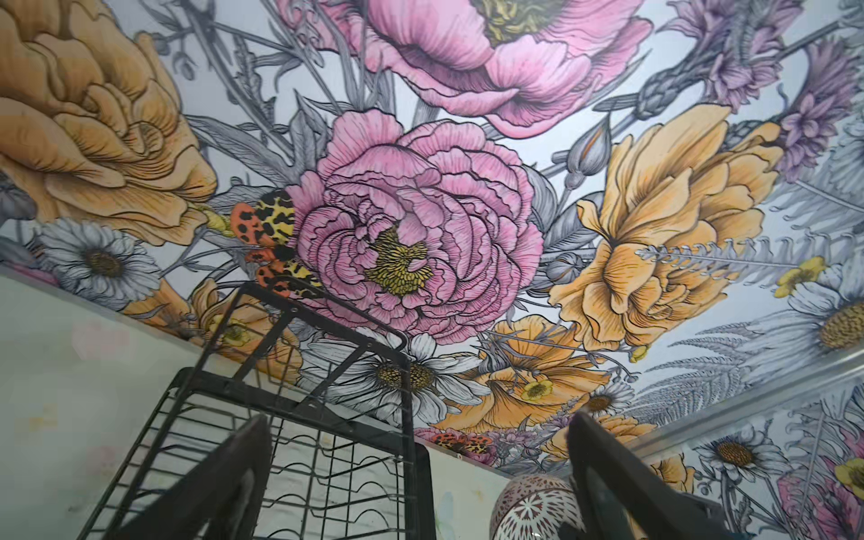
Homework: given the wrist camera view, must the robot's hand move up or down to point directly at the patterned bowl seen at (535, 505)? down
Side of the patterned bowl with respect to the end effector: left or right? right
Give the along-axis distance from the fingertip plane to the patterned bowl. I need it in millimetres. Digits only. 120
